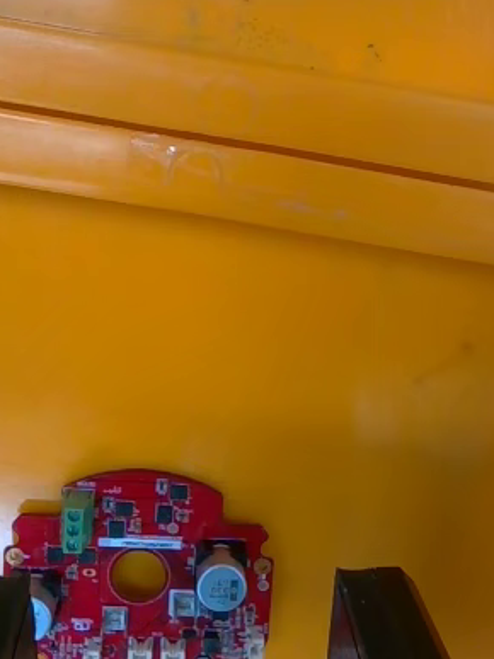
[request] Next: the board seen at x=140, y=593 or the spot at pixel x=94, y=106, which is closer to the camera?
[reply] The spot at pixel x=94, y=106.
